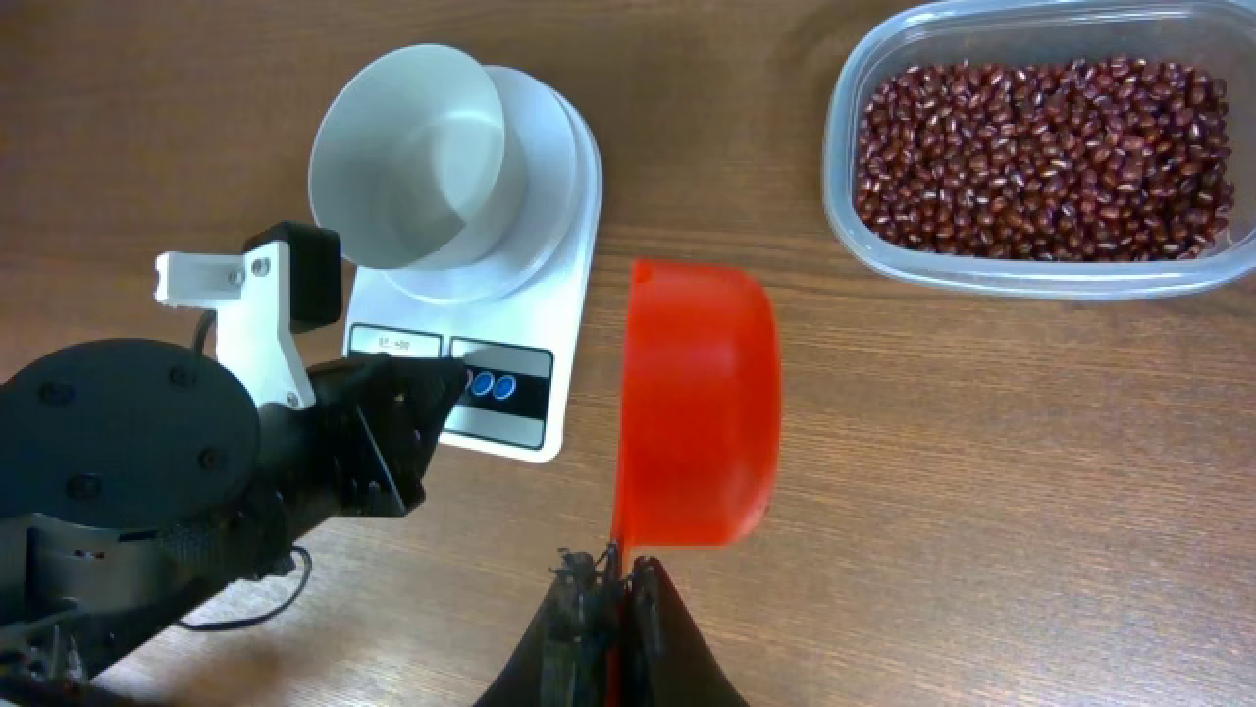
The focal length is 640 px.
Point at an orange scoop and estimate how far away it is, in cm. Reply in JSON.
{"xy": [699, 431], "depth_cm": 9.4}
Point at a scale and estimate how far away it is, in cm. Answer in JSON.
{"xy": [491, 311], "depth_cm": 36.5}
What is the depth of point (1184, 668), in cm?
26.1
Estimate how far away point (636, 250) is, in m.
0.366
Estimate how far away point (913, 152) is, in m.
0.278
